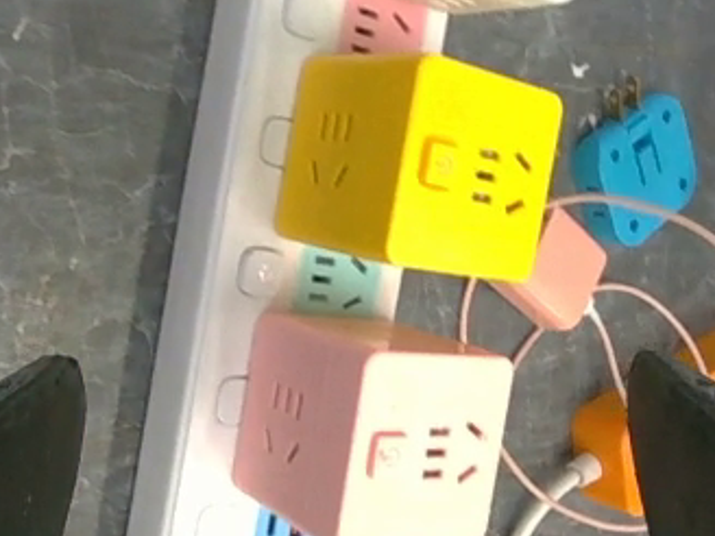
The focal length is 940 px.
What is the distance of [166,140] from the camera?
0.308 m

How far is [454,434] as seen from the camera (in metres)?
0.280

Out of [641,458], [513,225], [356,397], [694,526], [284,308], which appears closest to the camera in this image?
[694,526]

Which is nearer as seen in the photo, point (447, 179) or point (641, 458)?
point (641, 458)

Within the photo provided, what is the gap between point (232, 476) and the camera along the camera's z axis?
30.4cm

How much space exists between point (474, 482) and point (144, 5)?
18.1 centimetres

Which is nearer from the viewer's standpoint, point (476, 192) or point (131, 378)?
point (476, 192)

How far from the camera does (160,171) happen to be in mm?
309

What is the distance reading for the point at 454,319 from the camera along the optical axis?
39.5 cm

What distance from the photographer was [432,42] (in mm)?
330

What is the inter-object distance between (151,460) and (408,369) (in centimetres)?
9.6

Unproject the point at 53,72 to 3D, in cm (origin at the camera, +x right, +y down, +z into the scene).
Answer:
(-9.2, -5.9, 28.4)

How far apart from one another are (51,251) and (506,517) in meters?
0.246

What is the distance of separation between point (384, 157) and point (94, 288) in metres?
0.107

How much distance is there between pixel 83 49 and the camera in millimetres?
288

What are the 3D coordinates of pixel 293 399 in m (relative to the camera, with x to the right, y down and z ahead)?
(-0.019, 0.039, 0.282)

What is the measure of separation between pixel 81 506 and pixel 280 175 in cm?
12.6

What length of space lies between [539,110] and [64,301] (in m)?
0.158

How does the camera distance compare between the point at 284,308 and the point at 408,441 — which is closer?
the point at 408,441

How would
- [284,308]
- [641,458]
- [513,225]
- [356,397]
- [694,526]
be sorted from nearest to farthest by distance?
[694,526]
[641,458]
[356,397]
[513,225]
[284,308]

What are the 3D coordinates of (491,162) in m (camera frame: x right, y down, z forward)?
(0.039, -0.031, 0.273)

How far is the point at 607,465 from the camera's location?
43.9 centimetres

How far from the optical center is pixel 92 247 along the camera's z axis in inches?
11.76
